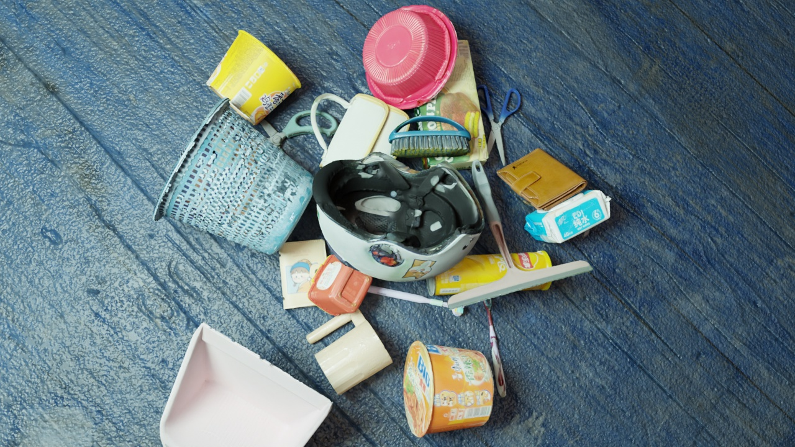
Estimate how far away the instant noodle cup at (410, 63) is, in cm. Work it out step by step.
Edges: (410, 5), (410, 108)
Real span across the view ≈ 18.5 cm
Span in the image = 108 - 5 = 103 px
Focal length ≈ 570 px
Depth = focal length * real span / span in the image = 570 * 18.5 / 103 = 102.4 cm
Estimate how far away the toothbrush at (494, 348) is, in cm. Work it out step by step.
Edges: (486, 299), (503, 397)
Real span across the view ≈ 17.6 cm
Span in the image = sqrt((503 - 486)^2 + (397 - 299)^2) = 99 px
Depth = focal length * real span / span in the image = 570 * 17.6 / 99 = 101.3 cm
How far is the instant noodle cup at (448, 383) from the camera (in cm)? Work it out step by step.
Edges: (420, 341), (420, 437)
Real span across the view ≈ 15.7 cm
Span in the image = 437 - 341 = 96 px
Depth = focal length * real span / span in the image = 570 * 15.7 / 96 = 93.2 cm
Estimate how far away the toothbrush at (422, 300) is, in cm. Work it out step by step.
Edges: (369, 287), (463, 312)
Real span across the view ≈ 17.3 cm
Span in the image = sqrt((463 - 369)^2 + (312 - 287)^2) = 97 px
Depth = focal length * real span / span in the image = 570 * 17.3 / 97 = 101.7 cm
